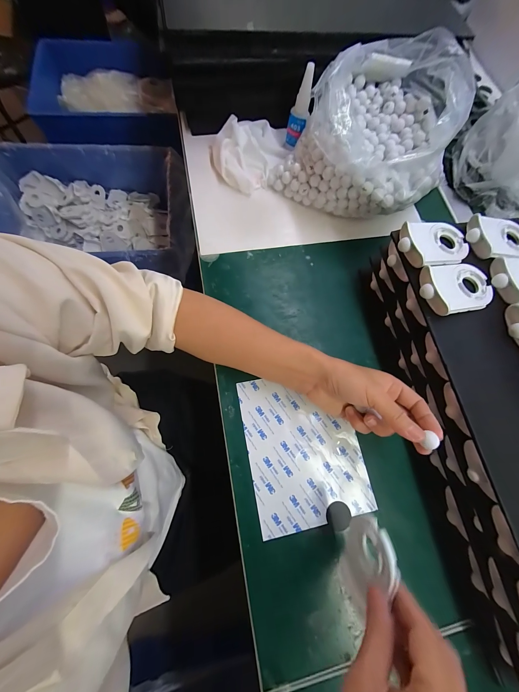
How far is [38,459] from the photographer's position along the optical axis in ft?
0.492

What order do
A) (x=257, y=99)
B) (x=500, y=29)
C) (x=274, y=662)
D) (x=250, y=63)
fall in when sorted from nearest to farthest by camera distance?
(x=274, y=662), (x=250, y=63), (x=257, y=99), (x=500, y=29)

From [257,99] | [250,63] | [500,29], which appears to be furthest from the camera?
[500,29]

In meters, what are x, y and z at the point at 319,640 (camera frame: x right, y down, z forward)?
(0.060, 0.296, 0.249)

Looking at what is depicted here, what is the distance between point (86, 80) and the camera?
91.4cm

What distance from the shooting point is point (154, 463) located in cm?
37.4

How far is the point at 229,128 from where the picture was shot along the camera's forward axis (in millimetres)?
418

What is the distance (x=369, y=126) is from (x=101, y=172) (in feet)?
2.743

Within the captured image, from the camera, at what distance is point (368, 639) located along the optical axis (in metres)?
0.180

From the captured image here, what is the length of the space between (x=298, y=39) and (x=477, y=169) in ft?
1.226

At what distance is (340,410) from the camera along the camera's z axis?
28.2cm

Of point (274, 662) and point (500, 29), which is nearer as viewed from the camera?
point (274, 662)

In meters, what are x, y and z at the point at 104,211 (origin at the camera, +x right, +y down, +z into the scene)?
(-0.513, -0.447, 0.822)

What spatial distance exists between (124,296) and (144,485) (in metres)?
0.266

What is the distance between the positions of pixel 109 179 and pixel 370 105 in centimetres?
82.3

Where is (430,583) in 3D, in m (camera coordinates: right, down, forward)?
(0.188, 0.261, 0.272)

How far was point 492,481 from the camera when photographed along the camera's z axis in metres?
0.245

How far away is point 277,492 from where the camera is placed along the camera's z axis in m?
0.285

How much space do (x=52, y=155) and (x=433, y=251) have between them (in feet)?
3.518

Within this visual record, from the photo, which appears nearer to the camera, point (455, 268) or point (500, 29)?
point (455, 268)

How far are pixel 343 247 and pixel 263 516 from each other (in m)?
0.401

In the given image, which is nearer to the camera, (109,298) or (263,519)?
(109,298)

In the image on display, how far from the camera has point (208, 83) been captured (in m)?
0.378
